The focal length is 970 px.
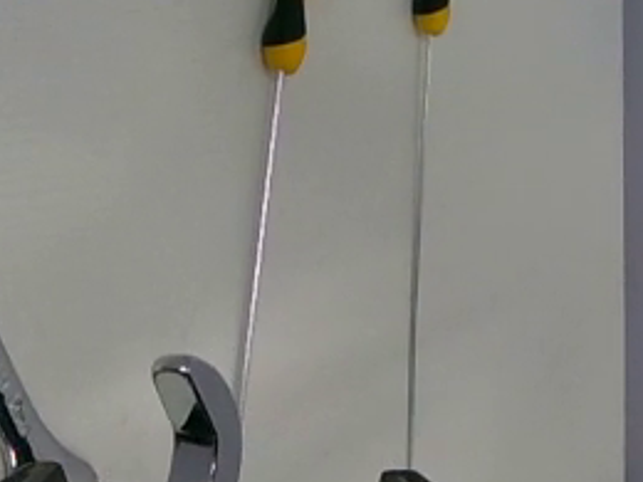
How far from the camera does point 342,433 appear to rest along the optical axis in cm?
38.2

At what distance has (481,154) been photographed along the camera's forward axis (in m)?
0.465

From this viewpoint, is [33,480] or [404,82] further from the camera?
[404,82]

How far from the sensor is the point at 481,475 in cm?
47.9

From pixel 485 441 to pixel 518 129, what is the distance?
0.155 metres

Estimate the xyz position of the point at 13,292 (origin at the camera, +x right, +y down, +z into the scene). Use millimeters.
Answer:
(-83, 14, 257)

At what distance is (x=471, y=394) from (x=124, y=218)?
23.3 cm

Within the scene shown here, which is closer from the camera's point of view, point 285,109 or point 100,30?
point 100,30

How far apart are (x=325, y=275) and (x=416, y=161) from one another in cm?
7.8

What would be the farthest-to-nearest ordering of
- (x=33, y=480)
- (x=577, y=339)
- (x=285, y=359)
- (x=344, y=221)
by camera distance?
(x=577, y=339) → (x=344, y=221) → (x=285, y=359) → (x=33, y=480)

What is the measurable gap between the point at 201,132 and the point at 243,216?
0.034 metres

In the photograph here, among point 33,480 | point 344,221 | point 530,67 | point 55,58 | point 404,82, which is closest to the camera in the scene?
point 33,480

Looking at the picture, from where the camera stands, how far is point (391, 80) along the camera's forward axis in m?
0.402

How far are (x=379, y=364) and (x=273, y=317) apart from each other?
0.074 metres

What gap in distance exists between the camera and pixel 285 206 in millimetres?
350

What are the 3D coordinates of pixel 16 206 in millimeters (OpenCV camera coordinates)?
(-82, -9, 259)

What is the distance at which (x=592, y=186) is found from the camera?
574 millimetres

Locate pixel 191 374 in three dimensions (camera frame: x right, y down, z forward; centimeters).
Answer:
(-1.9, 1.9, 13.7)

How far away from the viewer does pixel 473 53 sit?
45.4 centimetres

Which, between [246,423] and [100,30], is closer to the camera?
[100,30]

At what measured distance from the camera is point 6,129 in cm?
25.7

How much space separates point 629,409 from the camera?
0.689 meters

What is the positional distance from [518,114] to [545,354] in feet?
0.431
